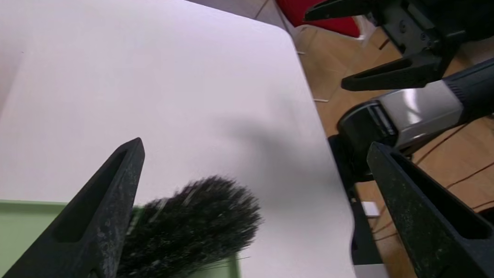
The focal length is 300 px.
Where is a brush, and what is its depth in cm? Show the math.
Position in the image: (191, 229)
Opposite edges: (161, 199), (196, 270)
Span in pixels = sqrt((196 - 161)^2 + (270 - 199)^2) = 79 px
True span ≈ 5.5 cm
Depth = focal length * true span / span in pixels = 300 * 5.5 / 79 = 20.9 cm
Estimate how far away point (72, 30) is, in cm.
38.9
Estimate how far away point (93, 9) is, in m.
0.424
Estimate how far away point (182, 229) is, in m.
0.211
